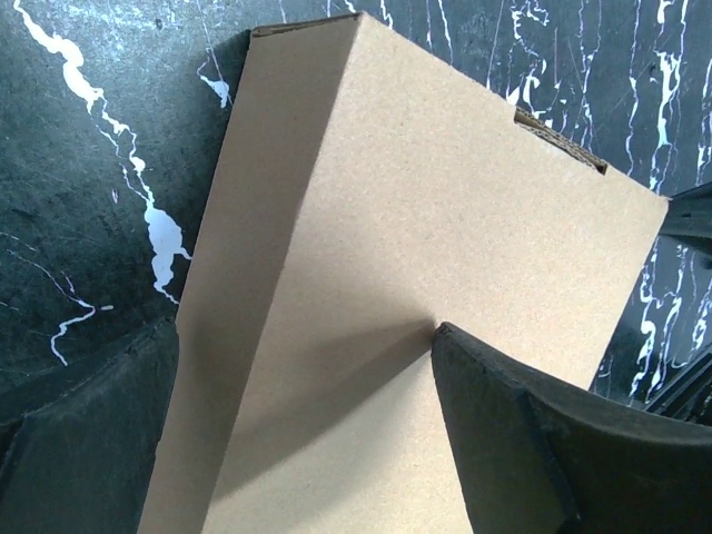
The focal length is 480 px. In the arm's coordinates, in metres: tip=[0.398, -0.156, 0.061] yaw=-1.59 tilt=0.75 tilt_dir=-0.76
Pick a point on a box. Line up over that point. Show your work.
Box: at (408, 211)
Spot straight below the gripper: (302, 328)
Error right in the image ≈ 0.020 m
Error up in the image ≈ 0.039 m
Image right, in the arm's axes = (cos(yaw), sin(yaw)) = (cos(-1.59), sin(-1.59)) = (-0.019, -1.000)
Image up, in the arm's axes = (-sin(yaw), cos(yaw)) = (1.000, -0.019)
Move = error right * image right + error up * image up = 0.020 * (-0.019, -1.000) + 0.039 * (1.000, -0.019) = (0.039, -0.021) m
New position = tip + move = (0.398, -0.156) + (0.039, -0.021) = (0.437, -0.177) m
Distance to move = sqrt(0.039^2 + (-0.021)^2) = 0.044 m
Already lined up (within 0.02 m)? 0.044 >= 0.02, so no
